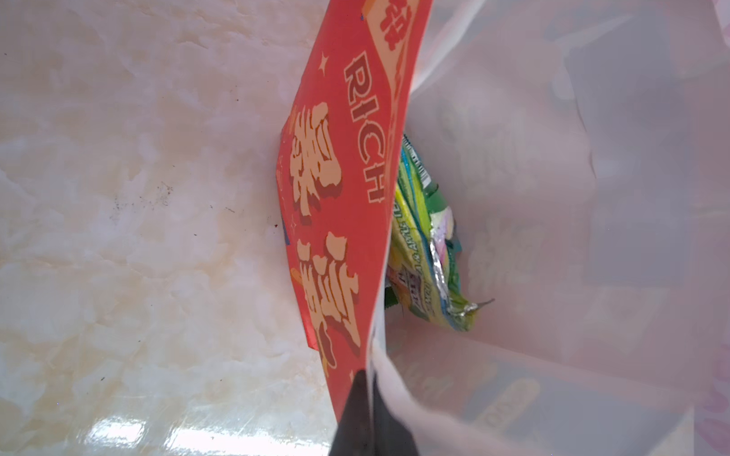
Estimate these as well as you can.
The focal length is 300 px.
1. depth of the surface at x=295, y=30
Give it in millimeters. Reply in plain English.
Roughly 335 mm from the viewpoint.
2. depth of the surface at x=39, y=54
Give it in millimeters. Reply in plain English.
Roughly 247 mm from the viewpoint.
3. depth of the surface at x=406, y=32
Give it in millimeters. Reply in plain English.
Roughly 67 mm from the viewpoint.
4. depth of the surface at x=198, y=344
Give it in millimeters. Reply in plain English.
Roughly 274 mm from the viewpoint.
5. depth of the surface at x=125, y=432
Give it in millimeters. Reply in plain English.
Roughly 249 mm from the viewpoint.
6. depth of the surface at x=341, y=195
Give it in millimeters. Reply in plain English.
Roughly 96 mm from the viewpoint.
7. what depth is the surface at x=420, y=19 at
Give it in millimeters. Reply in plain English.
Maybe 63 mm.
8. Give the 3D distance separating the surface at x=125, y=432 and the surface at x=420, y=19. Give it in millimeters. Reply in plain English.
334 mm or so.
